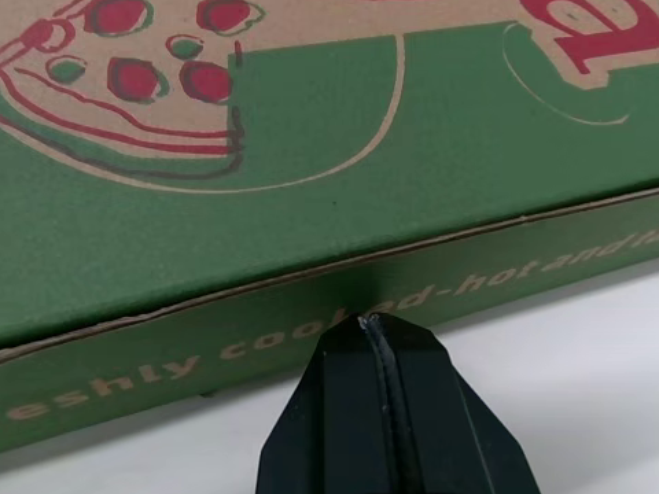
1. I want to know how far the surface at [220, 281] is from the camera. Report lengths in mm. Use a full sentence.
The camera is separated from the surface at [220, 281] by 74 millimeters.
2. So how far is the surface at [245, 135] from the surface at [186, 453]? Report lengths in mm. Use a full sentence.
The 3D distance between the surface at [245, 135] and the surface at [186, 453] comes to 65 millimeters.
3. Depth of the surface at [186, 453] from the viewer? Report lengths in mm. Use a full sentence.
The image puts the surface at [186, 453] at a depth of 106 millimeters.
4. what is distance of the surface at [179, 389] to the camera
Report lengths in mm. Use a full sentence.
Relative to the camera, the surface at [179, 389] sits at a depth of 102 millimeters.
